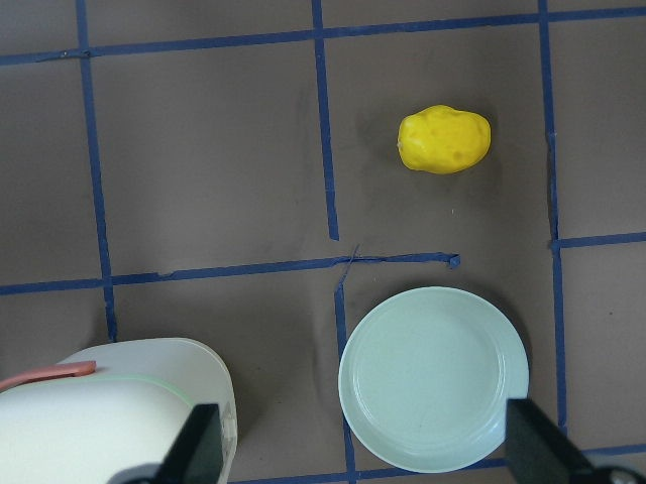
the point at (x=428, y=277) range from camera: 502 millimeters
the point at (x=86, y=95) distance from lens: 481 millimeters
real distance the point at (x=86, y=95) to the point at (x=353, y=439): 464 millimeters
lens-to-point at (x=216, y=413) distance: 142 millimeters
